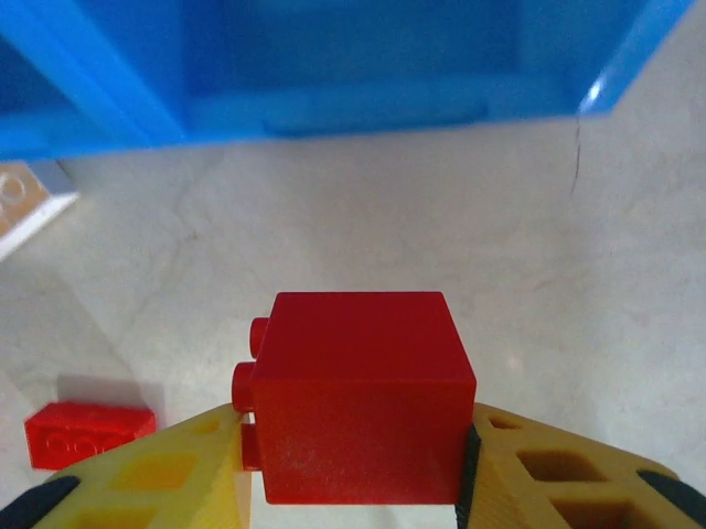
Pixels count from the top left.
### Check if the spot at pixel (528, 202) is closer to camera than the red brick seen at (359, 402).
No.

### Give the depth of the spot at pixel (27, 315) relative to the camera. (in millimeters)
Close to 241 mm.

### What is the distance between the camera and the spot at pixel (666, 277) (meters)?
Depth: 0.204 m.

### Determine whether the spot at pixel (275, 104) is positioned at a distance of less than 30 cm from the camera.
Yes.

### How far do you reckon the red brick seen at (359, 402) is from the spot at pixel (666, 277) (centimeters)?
Somewhere around 19.7 cm.

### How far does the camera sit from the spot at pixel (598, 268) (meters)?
About 0.206 m.

